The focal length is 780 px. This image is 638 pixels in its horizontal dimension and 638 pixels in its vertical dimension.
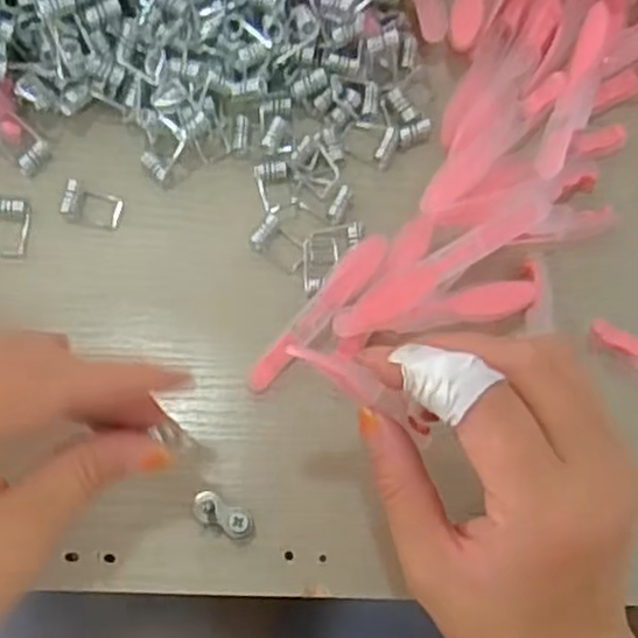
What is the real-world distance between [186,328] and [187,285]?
18 mm

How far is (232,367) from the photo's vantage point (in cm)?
31.3

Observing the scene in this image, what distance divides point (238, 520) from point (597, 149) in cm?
21.5

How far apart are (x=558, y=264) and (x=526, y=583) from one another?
155mm

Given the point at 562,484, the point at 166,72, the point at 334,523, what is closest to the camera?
the point at 562,484

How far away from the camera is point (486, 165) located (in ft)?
1.12

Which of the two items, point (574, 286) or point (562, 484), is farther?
point (574, 286)

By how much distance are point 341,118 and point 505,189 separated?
0.07 metres

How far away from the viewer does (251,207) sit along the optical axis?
1.093ft

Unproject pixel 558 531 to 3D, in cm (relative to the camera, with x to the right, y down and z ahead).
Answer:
(6.7, 6.1, 21.5)

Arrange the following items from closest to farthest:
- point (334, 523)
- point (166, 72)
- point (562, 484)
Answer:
point (562, 484) → point (334, 523) → point (166, 72)

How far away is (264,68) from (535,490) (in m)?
0.21

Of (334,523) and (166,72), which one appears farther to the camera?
(166,72)

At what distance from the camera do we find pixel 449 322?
1.019 ft

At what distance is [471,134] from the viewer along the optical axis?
34.8 cm

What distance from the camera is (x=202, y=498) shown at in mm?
282

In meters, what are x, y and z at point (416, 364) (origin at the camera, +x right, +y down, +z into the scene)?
(0.028, 0.015, 0.231)

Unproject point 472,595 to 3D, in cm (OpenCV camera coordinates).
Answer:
(4.8, 8.7, 23.2)

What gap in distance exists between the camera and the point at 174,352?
314 mm

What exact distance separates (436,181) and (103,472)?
186mm

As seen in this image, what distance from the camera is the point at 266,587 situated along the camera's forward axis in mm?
285

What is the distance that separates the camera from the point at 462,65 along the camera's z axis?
1.181ft
